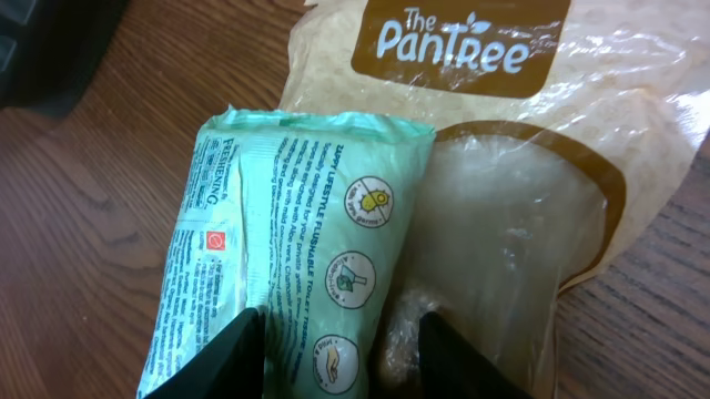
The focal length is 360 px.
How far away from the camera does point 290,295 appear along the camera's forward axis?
0.087m

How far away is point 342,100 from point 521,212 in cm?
7.6

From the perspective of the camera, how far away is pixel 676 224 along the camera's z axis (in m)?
0.103

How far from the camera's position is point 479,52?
12.1 centimetres

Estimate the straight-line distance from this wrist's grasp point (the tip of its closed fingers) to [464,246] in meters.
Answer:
0.042

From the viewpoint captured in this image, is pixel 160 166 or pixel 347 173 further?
pixel 160 166

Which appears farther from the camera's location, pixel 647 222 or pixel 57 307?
pixel 57 307

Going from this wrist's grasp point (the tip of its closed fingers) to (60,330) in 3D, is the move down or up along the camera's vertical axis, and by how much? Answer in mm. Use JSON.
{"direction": "down", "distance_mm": 52}

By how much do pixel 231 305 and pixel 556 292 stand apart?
3.58 inches

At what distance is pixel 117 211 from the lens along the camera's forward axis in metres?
0.224

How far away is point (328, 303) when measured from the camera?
0.082 meters

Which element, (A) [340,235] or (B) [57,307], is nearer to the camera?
(A) [340,235]

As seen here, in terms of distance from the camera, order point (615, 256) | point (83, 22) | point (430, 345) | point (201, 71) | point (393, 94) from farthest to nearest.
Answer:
point (83, 22) → point (201, 71) → point (393, 94) → point (615, 256) → point (430, 345)

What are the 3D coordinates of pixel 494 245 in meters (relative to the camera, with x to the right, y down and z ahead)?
(0.042, 0.014, 0.107)

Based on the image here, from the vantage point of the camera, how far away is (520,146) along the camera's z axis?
0.370 ft

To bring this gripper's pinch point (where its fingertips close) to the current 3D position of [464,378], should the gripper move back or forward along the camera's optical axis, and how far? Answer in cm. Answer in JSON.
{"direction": "back", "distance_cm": 3.3}

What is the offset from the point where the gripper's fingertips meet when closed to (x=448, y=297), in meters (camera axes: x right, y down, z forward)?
(0.029, -0.006, 0.010)

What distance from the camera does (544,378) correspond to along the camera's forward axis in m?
0.109

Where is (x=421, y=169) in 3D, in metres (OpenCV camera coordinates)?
(0.019, -0.008, 0.100)

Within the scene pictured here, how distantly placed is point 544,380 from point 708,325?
0.148 feet

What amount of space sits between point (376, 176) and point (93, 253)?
223mm

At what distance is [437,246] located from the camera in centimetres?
11.1

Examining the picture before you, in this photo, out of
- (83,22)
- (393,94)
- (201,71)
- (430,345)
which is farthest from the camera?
(83,22)

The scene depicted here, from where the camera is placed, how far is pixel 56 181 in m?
0.264

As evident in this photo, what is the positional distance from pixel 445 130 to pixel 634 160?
0.054 m

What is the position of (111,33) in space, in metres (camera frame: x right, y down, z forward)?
(-0.173, -0.118, 0.256)
